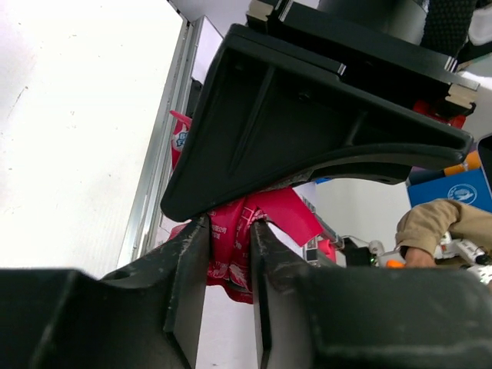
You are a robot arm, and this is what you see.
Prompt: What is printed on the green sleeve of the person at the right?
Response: The sleeve at the right is tan, not green, and no print can be made out on it.

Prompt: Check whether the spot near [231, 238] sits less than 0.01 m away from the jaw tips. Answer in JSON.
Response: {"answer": false}

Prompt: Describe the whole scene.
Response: A wrist or gripper camera looks past two dark fingers at a shiny red packet. A large black mechanical gripper reaches in from the upper right, beside a pale flat surface with a metallic-looking edge. In the background, a person's tan-sleeved arm and a blue box can be seen.

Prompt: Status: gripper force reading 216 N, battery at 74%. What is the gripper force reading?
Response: 216 N

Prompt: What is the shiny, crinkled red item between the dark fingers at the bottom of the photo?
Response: A red plastic packet or wrapper

